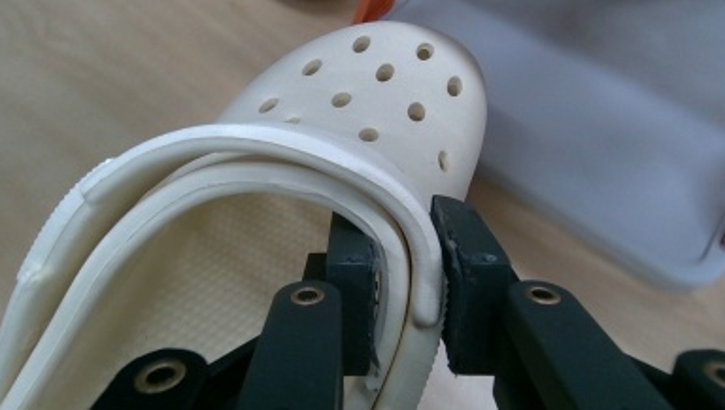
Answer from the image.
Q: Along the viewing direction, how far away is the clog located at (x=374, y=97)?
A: 5.3 inches
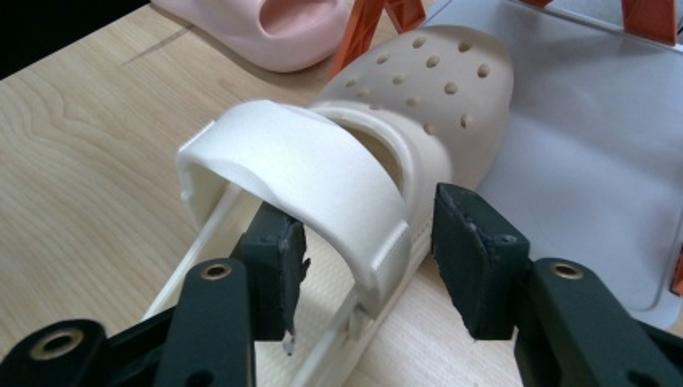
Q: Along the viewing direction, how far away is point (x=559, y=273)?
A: 2.7 inches
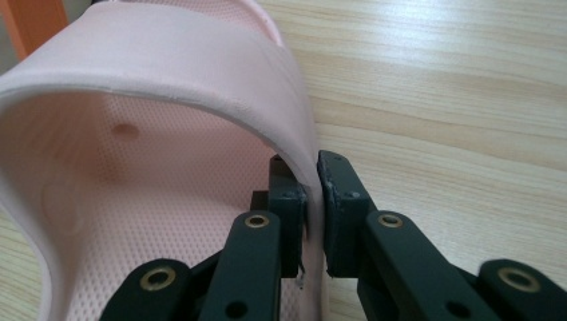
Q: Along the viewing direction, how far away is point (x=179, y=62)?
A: 3.0 inches
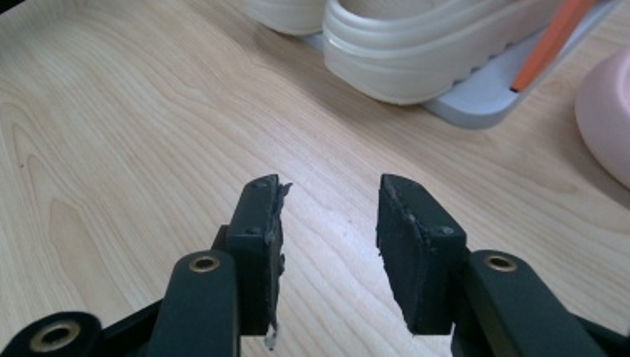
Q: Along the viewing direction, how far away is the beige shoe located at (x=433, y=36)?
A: 7.5 inches
